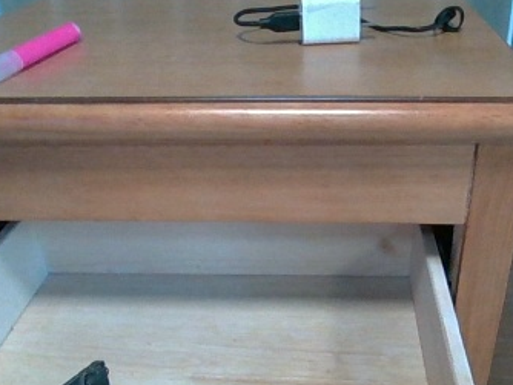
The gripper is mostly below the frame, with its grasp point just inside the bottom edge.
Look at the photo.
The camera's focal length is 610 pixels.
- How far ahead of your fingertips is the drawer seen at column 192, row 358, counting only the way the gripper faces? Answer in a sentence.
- The axial distance from the jaws to the drawer seen at column 192, row 358 is 11.0 inches.
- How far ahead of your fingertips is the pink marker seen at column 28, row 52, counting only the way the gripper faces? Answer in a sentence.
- The axial distance from the jaws to the pink marker seen at column 28, row 52 is 14.7 inches.
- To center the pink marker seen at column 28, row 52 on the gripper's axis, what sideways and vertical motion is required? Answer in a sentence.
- The sideways and vertical offset from the gripper's axis to the pink marker seen at column 28, row 52 is 8.1 inches left and 1.3 inches down.
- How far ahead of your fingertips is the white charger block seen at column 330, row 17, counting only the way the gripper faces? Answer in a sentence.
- The axial distance from the jaws to the white charger block seen at column 330, row 17 is 17.0 inches.
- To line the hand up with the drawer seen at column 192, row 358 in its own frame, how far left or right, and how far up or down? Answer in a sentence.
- The alignment correction needed for the drawer seen at column 192, row 358 in the gripper frame is 3.6 inches left and 9.4 inches down.
